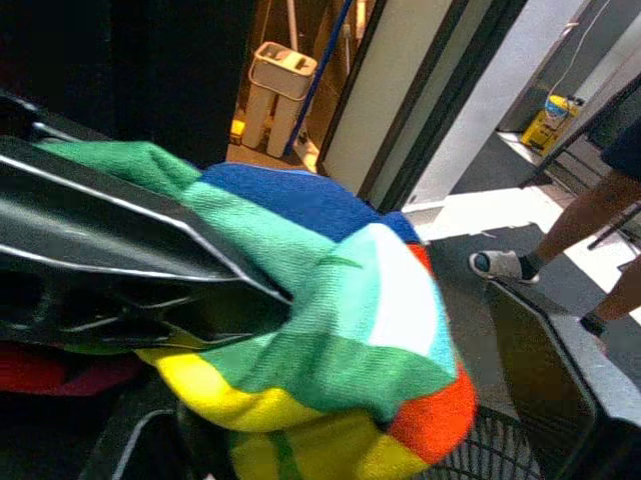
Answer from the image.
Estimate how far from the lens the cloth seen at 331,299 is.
approximately 6.9cm
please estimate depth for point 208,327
approximately 7.6cm
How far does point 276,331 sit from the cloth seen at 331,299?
approximately 1.5cm
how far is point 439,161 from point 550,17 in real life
approximately 40.2cm
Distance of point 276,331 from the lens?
approximately 7.7cm
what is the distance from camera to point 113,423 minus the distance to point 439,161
approximately -100.2cm
